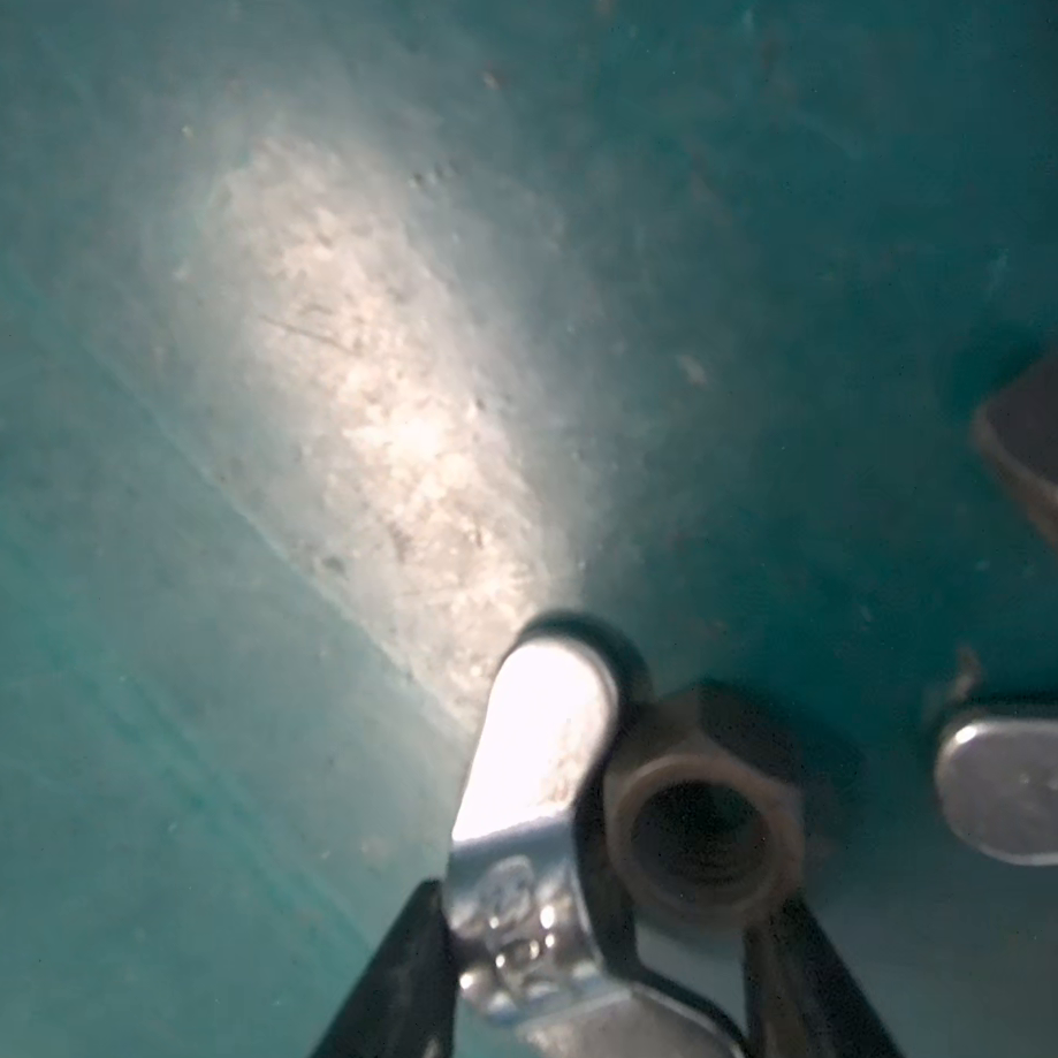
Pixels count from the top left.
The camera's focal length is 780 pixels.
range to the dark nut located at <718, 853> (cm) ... 8.6
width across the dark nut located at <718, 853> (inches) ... 0.8
